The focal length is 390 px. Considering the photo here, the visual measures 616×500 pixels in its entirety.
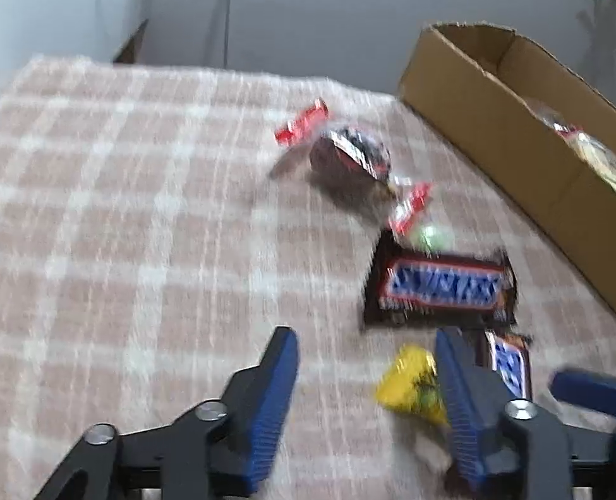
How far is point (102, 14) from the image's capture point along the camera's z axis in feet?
1.212

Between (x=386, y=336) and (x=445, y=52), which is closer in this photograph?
(x=386, y=336)

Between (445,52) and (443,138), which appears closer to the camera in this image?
(445,52)

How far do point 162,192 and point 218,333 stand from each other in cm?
7.8

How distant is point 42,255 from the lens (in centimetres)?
14.6

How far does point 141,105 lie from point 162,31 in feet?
1.612

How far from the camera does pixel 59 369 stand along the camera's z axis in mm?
122

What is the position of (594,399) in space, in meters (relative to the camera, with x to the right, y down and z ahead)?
(0.121, 0.068, 0.125)

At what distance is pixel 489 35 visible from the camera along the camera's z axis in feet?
0.955

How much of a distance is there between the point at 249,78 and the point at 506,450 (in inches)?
10.04

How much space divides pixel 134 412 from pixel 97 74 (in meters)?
0.219

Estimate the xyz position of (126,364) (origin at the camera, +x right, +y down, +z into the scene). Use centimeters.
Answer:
(-7.0, 4.3, 13.1)

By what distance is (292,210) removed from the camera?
0.192 meters

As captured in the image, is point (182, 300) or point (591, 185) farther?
point (591, 185)

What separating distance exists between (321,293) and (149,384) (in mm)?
82

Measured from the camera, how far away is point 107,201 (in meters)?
0.171

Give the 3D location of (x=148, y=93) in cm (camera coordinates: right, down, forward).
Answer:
(-10.5, -9.7, 22.0)

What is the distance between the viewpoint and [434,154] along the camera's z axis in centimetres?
24.4

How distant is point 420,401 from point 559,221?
0.156 meters

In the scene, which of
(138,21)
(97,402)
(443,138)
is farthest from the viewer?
(138,21)

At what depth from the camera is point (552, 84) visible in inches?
11.84

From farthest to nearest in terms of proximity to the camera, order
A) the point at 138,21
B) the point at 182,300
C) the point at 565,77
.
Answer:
the point at 138,21 → the point at 565,77 → the point at 182,300

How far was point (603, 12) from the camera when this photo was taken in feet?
1.648
